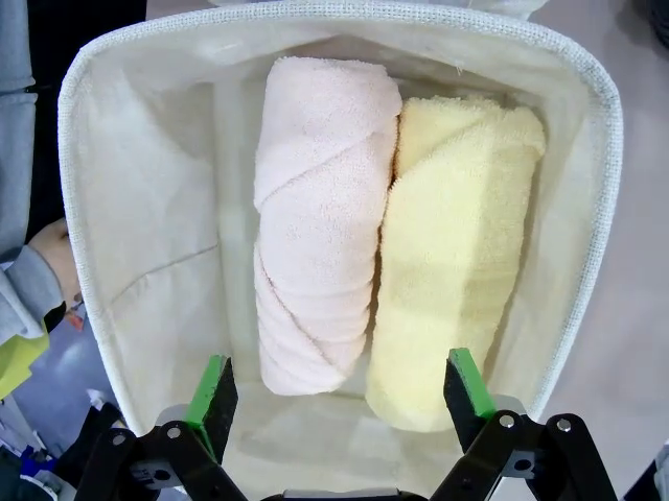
[request] What's the actual width across the pale pink towel at x=314, y=229? In cm, please.
[reply] 6.5 cm
[request] Please report the distance between the lens and the pale yellow towel at x=450, y=260. In cm, please.
[reply] 18.9 cm
[request] How far does the camera sit from the pale pink towel at x=314, y=229? In cm, please.
[reply] 19.4 cm
